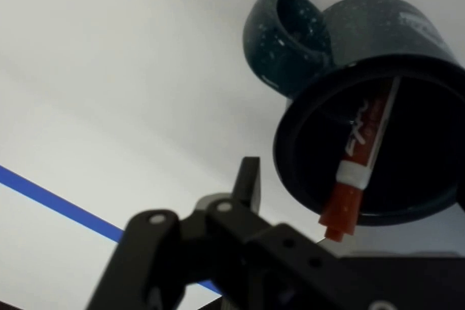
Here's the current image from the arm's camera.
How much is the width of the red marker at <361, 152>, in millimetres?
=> 16 mm
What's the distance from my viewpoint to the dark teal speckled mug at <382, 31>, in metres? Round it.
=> 0.17 m
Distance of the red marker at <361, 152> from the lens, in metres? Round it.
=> 0.20 m
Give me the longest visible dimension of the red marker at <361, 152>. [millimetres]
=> 80 mm
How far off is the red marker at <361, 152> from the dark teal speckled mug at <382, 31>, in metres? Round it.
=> 0.06 m
